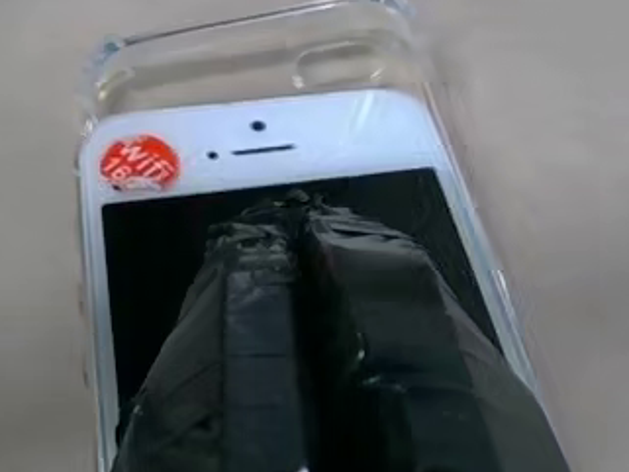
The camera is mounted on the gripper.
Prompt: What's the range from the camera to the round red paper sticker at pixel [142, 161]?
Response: 119 millimeters

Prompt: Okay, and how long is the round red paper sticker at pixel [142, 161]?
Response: 12 millimeters

